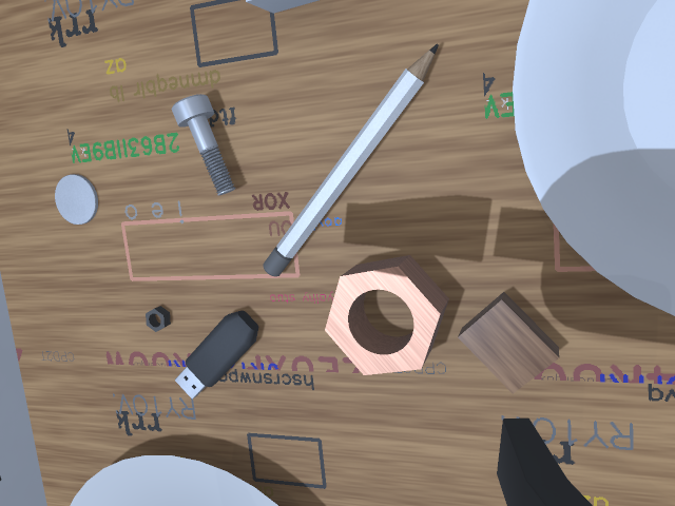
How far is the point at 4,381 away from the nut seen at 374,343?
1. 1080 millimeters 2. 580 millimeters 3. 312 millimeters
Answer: 2
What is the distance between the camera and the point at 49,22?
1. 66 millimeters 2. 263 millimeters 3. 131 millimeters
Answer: 2
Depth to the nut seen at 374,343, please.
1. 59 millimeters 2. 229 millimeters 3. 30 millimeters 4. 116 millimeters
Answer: 2
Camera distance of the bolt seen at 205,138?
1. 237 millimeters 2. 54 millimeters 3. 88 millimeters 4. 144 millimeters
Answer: 1
